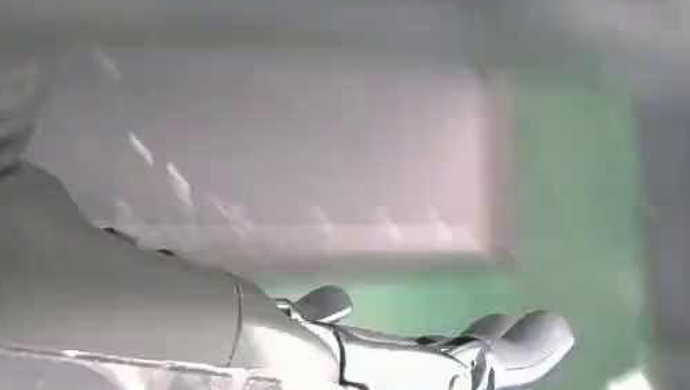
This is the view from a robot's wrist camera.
Given 39cm, is the spot at pixel [114, 59] nearer the camera than that? Return a boolean.
Answer:
true
I want to know how far the spot at pixel [569, 372] is from the camera.
Answer:
56.2cm
Give me the range from the camera to the spot at pixel [566, 382].
Answer:
55.3cm
Tell me: the spot at pixel [52, 111] or the spot at pixel [395, 74], which is nearer the camera?
Answer:
the spot at pixel [52, 111]
Is the spot at pixel [462, 308] nearer the camera than the spot at pixel [221, 59] is? Return a boolean.
Answer:
false
Give the 3D distance separating the spot at pixel [221, 59] and the spot at pixel [52, 111].
Answer:
7.2cm
What distance is there between the spot at pixel [566, 382] and the spot at pixel [395, 74]?
Answer:
37.1cm
If you stretched a string from the spot at pixel [462, 308] straight to the spot at pixel [569, 372], how long would it be?
Answer:
21.1cm
